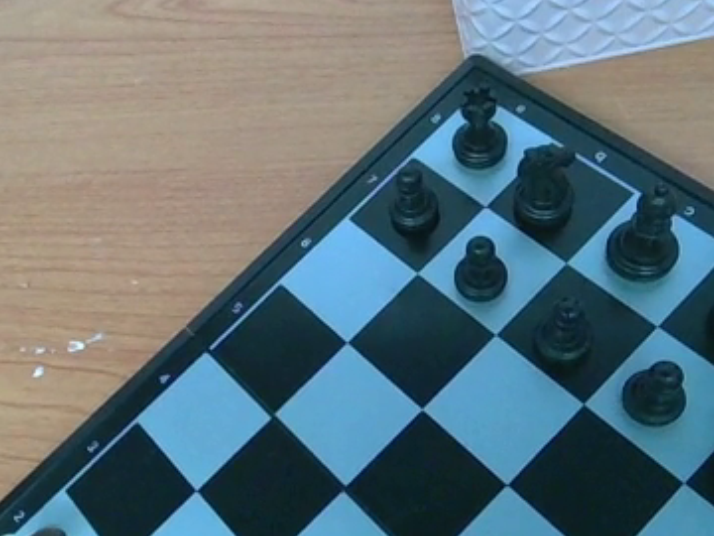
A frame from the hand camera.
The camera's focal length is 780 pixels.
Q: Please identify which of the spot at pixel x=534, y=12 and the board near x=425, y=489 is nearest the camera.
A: board near x=425, y=489
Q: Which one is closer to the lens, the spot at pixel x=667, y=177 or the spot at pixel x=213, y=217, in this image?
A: spot at pixel x=667, y=177
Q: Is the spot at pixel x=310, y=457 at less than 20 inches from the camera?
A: yes
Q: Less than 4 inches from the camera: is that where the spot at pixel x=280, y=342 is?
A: no
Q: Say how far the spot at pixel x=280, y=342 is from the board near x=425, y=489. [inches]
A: 2.5
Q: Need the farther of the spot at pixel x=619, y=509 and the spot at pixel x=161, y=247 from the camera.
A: spot at pixel x=161, y=247
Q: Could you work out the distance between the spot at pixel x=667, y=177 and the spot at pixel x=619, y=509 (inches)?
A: 4.1
